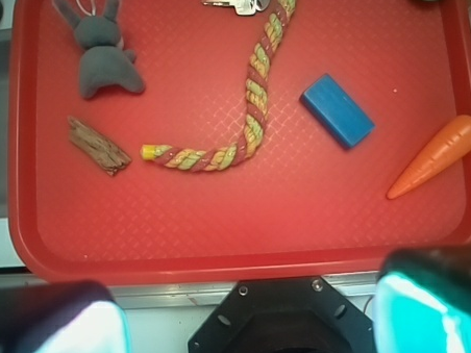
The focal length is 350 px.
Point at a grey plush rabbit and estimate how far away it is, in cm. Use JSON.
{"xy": [105, 55], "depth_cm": 30.7}
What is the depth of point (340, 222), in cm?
31.5
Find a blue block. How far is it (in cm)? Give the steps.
Position in the image: (337, 110)
Endpoints: (312, 84), (362, 138)
Size in pixels = sqrt((362 - 312)^2 + (138 - 84)^2) = 74 px
True size ≈ 6.7 cm
Distance = focal length * true size / size in pixels = 350 * 6.7 / 74 = 31.7 cm
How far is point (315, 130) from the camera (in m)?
0.32
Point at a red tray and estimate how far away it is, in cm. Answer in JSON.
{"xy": [252, 238], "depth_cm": 31.4}
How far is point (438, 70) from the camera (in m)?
0.33
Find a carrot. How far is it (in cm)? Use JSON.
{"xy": [440, 154], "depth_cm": 30.6}
